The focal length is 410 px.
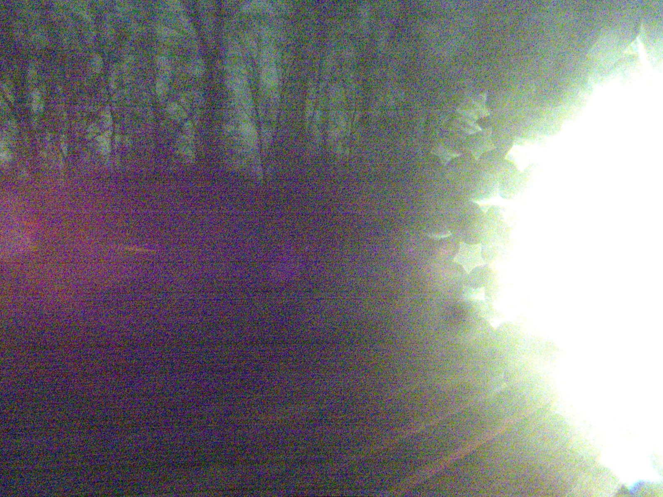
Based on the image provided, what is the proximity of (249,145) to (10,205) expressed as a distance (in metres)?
5.20

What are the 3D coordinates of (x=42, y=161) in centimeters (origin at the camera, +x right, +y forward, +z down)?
(-1590, 2286, -461)

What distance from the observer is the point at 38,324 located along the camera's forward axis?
19.1 feet

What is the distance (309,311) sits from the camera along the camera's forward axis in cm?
1058

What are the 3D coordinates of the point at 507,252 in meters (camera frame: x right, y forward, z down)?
(5.03, 11.66, 0.10)

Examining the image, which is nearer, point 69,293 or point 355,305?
point 69,293

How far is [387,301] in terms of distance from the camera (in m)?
8.78

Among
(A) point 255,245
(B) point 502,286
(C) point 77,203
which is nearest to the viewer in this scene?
(C) point 77,203

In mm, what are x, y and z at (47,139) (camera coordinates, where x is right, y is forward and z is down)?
(-15388, 22499, -5686)

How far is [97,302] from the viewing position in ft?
17.1

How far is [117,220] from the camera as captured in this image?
6.51m

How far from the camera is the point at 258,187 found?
24.5ft

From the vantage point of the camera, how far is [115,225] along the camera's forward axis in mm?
6354

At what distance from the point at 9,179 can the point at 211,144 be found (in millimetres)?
35972

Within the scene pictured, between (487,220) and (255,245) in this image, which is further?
(487,220)

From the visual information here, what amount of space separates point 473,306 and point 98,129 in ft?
28.7

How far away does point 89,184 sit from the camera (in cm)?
694

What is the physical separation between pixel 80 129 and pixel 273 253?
3.22 metres

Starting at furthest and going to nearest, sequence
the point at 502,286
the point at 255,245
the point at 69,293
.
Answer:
1. the point at 502,286
2. the point at 255,245
3. the point at 69,293

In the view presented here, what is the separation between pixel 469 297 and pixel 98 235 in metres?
7.91

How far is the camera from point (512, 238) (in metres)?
13.4

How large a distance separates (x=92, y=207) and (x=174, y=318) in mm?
4254
